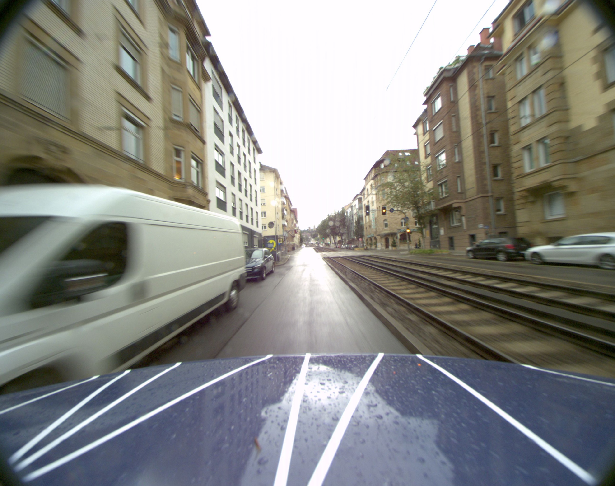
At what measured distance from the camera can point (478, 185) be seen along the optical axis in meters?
20.3

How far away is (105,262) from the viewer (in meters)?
2.58

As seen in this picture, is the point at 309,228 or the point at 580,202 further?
the point at 309,228

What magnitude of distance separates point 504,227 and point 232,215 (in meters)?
24.9

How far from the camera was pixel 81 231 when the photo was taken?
6.90 feet

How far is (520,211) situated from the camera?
16341 mm

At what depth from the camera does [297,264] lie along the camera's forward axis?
1922 cm

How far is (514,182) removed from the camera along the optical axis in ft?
54.7

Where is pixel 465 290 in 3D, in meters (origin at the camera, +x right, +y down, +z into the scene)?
(5.36, 1.56, 7.40)

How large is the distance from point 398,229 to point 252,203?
32902 mm

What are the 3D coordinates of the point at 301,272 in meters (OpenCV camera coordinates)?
(-0.48, 1.72, 13.80)

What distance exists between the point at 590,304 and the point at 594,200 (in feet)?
37.9

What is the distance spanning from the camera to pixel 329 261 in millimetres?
27006

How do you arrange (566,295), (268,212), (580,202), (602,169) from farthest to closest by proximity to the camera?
(268,212) > (580,202) > (602,169) > (566,295)

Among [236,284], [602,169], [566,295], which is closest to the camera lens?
[236,284]

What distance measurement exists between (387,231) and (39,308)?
162ft

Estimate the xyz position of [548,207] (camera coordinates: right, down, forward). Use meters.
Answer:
(16.46, -2.59, 14.81)

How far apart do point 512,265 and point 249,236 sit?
22.6 metres

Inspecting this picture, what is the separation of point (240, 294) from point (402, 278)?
829 centimetres

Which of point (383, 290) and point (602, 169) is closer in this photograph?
point (383, 290)

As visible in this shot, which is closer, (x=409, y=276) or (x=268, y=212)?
(x=409, y=276)

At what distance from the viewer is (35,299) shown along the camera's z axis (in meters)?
1.63

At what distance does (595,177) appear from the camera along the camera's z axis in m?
12.0
